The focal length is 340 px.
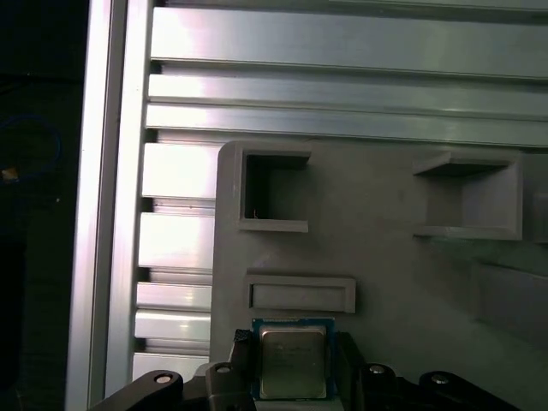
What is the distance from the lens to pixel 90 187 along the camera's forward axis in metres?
0.192

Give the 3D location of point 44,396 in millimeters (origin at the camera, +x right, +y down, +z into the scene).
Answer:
(-711, 576, 1034)

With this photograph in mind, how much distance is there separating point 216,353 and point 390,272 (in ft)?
0.345

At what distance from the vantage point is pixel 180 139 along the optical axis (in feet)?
0.647

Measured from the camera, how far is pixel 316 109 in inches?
7.68

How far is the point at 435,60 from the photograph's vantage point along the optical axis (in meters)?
0.195

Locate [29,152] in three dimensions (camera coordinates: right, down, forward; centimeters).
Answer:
(-77.1, -17.9, 105.4)

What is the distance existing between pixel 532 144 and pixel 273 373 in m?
0.190

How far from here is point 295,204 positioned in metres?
0.186

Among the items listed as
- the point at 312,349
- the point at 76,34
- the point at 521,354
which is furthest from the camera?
the point at 76,34

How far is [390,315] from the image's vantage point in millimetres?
184

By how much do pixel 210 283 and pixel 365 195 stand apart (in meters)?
0.100

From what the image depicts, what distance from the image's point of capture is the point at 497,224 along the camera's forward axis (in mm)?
154

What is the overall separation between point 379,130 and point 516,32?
99mm

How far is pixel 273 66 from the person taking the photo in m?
0.195

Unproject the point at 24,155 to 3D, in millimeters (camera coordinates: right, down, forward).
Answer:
(-787, -170, 1054)

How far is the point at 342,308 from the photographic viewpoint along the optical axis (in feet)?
0.575

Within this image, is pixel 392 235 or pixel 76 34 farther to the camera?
pixel 76 34

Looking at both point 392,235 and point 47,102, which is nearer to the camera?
point 392,235

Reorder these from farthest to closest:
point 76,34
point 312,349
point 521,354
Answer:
point 76,34
point 521,354
point 312,349

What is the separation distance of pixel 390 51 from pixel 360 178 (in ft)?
0.254

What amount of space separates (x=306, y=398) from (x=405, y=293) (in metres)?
0.079

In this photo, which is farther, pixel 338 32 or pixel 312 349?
pixel 338 32
